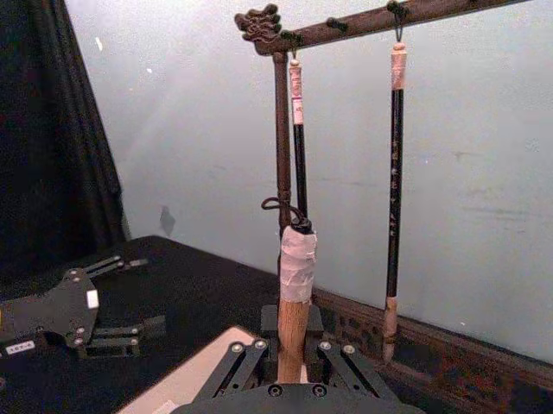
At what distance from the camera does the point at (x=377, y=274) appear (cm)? ~46.9 cm
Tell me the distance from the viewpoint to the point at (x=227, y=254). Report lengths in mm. ~674 mm
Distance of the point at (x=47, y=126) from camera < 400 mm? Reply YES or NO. NO
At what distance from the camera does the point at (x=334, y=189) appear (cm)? ~47.3 cm
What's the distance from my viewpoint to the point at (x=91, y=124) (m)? ~0.823 m
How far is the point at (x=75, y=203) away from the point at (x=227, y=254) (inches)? ~17.7 in
